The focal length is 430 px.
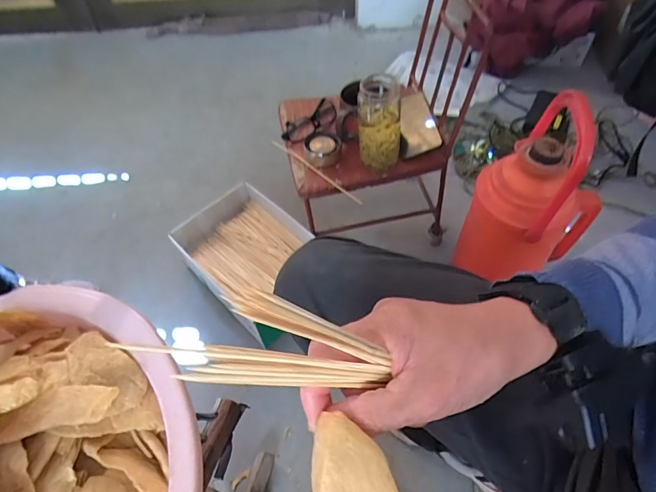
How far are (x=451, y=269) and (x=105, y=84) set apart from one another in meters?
1.31

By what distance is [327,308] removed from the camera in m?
0.41

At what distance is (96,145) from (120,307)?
99.0 centimetres

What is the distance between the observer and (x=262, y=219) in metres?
0.89

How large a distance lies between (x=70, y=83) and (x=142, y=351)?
1.30 metres

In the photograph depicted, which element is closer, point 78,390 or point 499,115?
point 78,390

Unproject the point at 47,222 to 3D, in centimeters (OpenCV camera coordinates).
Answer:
(-64.9, -5.4, 98.5)

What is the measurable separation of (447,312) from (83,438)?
0.910 feet

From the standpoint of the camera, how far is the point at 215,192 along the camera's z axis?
1066 mm

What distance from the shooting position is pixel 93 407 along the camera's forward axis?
308 millimetres

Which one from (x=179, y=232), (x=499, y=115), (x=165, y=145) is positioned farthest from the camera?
(x=499, y=115)

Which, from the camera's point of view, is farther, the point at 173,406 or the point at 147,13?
the point at 147,13

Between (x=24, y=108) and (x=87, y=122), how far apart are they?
0.21 metres

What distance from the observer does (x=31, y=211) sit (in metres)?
1.01

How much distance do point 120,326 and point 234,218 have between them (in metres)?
0.56

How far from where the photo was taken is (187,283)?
889mm

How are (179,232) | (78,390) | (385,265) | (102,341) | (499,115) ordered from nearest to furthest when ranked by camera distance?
(78,390)
(102,341)
(385,265)
(179,232)
(499,115)

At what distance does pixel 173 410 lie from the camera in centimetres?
32.0

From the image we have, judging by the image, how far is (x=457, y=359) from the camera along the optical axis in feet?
0.75

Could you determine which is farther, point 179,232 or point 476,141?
point 476,141

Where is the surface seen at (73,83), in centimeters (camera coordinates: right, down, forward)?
(-79.2, -50.5, 132.5)

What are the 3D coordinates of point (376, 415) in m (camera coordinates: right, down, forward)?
(0.026, 0.090, 0.227)

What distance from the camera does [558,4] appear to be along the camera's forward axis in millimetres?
1325
